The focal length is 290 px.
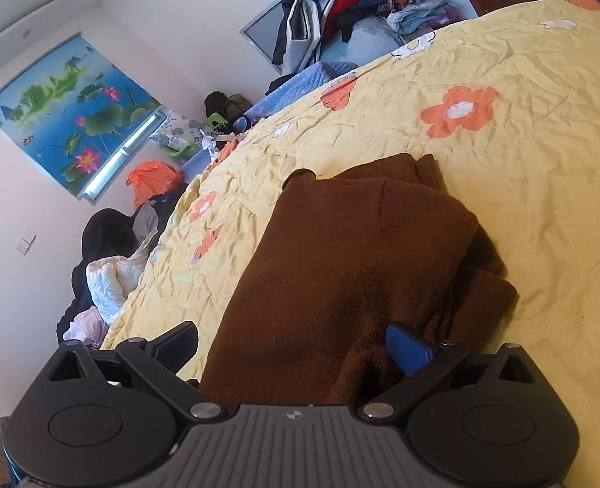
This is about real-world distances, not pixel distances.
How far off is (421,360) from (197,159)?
4.766 feet

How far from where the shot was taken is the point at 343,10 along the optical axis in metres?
1.37

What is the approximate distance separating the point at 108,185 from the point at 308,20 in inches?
75.59

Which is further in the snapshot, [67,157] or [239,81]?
[239,81]

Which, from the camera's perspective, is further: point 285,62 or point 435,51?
point 285,62

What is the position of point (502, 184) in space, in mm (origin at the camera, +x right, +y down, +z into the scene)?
(147, -44, 173)

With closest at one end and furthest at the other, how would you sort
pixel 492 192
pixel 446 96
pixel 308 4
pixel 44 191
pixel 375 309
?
pixel 375 309, pixel 492 192, pixel 446 96, pixel 308 4, pixel 44 191

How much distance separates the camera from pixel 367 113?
39.1 cm

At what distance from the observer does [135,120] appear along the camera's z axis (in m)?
2.20

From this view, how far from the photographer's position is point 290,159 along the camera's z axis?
466mm

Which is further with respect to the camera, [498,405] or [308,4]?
[308,4]

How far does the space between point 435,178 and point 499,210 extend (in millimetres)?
67

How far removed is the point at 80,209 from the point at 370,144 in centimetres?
229.8

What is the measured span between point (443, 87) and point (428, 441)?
0.37 metres

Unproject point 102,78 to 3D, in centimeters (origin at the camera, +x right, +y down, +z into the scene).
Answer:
(-181.7, -156.8, 195.1)

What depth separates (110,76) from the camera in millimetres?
2004

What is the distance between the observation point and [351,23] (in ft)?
4.75

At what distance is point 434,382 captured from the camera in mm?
66

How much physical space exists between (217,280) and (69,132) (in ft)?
8.01

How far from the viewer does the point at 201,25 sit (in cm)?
206.9

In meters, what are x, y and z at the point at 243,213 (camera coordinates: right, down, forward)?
(-0.091, -0.049, 0.467)

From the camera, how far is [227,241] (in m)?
0.43

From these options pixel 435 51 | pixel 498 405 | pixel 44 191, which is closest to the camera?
pixel 498 405
